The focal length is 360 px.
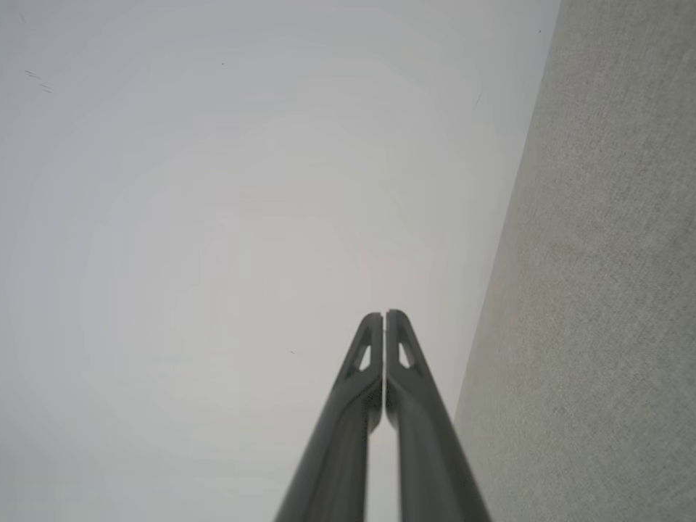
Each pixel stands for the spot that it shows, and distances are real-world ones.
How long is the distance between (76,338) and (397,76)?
72.9cm

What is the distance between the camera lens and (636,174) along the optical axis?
173mm

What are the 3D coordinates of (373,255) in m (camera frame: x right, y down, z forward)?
(0.047, -0.010, 0.628)

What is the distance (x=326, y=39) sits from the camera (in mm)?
484

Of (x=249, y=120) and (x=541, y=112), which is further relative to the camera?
(x=249, y=120)

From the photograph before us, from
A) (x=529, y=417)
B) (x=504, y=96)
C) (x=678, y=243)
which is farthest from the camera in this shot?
(x=504, y=96)

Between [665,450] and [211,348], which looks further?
[211,348]

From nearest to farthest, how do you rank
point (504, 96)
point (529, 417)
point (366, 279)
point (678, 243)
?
point (678, 243), point (529, 417), point (504, 96), point (366, 279)

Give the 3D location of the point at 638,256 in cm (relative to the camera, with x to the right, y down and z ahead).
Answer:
(15.0, -0.2, 17.1)

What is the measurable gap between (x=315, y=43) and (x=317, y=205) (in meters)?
0.23

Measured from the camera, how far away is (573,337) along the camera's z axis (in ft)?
0.74

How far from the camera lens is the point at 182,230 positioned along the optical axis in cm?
60.5

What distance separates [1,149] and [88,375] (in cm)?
43.8

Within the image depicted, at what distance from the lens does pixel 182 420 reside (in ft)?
2.71

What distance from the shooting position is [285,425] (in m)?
0.84

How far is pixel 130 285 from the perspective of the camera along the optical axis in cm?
65.1

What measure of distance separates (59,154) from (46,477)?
787 mm

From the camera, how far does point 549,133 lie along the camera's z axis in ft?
0.93

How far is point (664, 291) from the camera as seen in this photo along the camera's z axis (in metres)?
0.15

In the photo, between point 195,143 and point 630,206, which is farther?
point 195,143

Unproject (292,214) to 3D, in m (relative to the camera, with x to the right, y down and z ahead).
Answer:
(-0.087, -0.076, 0.591)

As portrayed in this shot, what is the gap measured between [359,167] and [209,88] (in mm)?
232

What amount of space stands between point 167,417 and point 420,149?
2.543 feet
